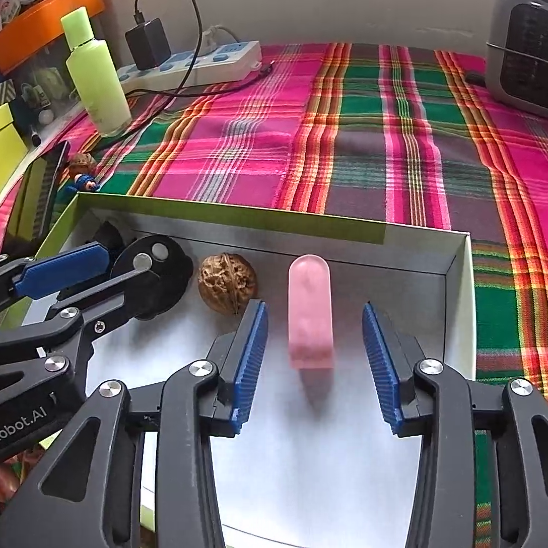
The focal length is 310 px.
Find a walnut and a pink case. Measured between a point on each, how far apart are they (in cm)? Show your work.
Walnut: at (228, 283), depth ≈ 13.3 cm
Pink case: at (310, 276), depth ≈ 12.9 cm
Difference in the image plane ≈ 3.6 cm
Depth difference = 13.3 - 12.9 = 0.4 cm
Total distance = sqrt(difference in the image plane^2 + depth difference^2) = sqrt(3.6^2 + 0.4^2) = 3.6 cm
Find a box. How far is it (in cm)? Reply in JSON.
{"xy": [315, 469], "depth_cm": 10.0}
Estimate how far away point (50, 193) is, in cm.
22.0
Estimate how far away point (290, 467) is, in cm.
10.2
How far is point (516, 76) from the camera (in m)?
0.22
